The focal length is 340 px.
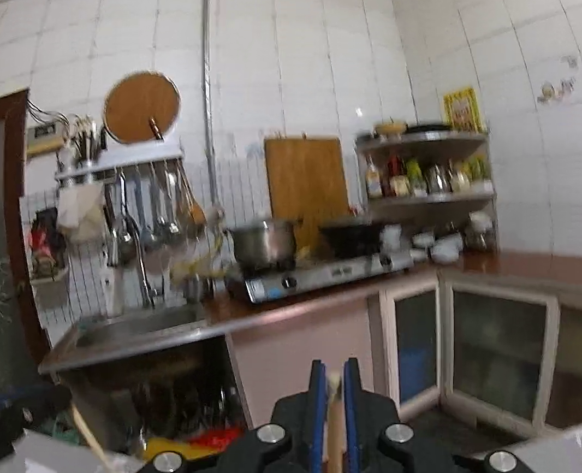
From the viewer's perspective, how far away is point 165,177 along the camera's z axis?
140.7 centimetres

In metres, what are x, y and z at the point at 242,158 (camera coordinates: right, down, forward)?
(-0.240, -0.381, 1.596)

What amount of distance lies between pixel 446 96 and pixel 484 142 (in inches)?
15.95

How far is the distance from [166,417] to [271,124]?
1453mm

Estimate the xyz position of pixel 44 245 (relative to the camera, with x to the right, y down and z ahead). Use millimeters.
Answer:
(-1049, -4, 1145)

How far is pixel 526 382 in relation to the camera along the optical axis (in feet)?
3.133

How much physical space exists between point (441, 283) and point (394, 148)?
2.755 ft

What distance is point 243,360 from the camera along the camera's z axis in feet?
3.361

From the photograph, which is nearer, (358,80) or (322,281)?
(322,281)

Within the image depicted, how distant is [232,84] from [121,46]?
2.092 feet

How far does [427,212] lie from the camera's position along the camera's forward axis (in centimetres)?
191.0

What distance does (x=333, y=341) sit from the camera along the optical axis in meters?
1.182

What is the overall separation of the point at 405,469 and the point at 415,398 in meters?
1.500

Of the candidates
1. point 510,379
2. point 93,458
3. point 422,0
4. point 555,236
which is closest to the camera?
point 93,458

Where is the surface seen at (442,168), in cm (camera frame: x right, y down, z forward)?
(79.4, -38.3, 164.9)

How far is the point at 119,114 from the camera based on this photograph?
1.338 m

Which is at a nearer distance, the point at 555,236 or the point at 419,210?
the point at 555,236

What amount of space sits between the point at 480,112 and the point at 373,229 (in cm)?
100.6

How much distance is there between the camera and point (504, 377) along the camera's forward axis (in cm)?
106.6

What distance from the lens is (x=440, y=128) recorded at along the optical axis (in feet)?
5.300

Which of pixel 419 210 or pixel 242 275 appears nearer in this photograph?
pixel 242 275

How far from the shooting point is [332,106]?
70.93 inches

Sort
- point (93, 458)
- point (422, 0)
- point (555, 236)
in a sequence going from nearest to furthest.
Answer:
point (93, 458), point (555, 236), point (422, 0)
